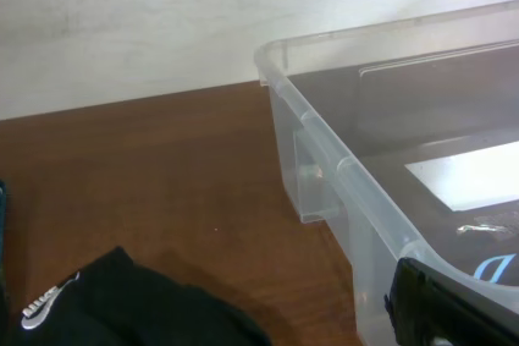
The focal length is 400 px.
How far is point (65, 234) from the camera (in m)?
0.38
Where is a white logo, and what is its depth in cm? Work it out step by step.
Location: (37, 311)
Endpoints: (23, 325), (69, 279)
Apparent size = √((69 − 23)² + (325 − 279)²) = 65 px
True size ≈ 4.0 cm
Depth = focal length × true size ÷ apparent size = 400 × 4.0 ÷ 65 = 24.6 cm
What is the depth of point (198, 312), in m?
0.24
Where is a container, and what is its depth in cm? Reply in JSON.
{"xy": [434, 104], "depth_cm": 38.1}
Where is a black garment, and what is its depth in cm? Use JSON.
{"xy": [123, 316], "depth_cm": 23.8}
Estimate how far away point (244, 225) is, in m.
0.35
